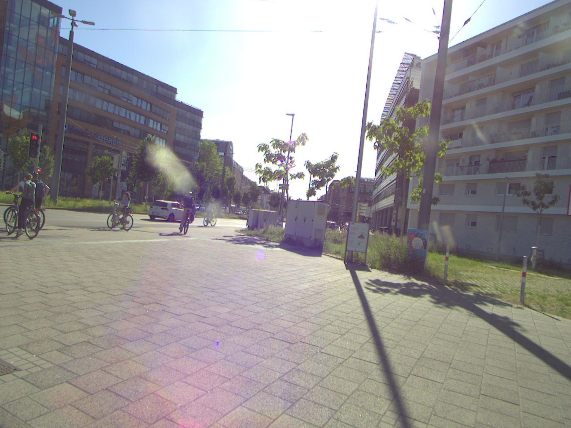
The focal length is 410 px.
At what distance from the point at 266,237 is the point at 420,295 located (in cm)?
1313

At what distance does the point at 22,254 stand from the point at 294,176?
1644 cm

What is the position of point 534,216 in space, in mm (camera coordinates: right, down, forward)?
(21384, 254, 36509)

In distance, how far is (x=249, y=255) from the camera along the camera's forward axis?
1223 cm

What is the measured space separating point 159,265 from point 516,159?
39.0m

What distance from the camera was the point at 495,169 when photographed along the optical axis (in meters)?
39.2

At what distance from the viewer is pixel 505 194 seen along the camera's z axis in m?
39.0

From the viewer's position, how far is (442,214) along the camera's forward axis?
4629cm

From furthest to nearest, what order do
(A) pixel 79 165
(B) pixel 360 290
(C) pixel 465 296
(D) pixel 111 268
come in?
(A) pixel 79 165 → (C) pixel 465 296 → (B) pixel 360 290 → (D) pixel 111 268

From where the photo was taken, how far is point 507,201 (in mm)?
38284

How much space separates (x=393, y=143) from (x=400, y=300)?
30.3ft

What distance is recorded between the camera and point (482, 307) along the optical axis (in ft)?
25.2

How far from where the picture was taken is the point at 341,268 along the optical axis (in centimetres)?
1142

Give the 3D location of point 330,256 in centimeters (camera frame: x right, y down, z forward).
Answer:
(152, 141, 1424)

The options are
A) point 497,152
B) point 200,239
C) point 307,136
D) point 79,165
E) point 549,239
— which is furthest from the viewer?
point 79,165

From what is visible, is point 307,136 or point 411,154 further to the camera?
point 307,136

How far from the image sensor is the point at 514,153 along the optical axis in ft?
129

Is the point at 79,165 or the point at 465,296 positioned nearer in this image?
the point at 465,296

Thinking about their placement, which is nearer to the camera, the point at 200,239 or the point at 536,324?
the point at 536,324

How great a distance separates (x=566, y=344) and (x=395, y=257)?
6.36 metres

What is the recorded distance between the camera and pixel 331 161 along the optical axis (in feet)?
105

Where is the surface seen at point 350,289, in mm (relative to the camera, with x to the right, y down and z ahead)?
(1270, 1434, 8150)

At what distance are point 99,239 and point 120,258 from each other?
384 centimetres
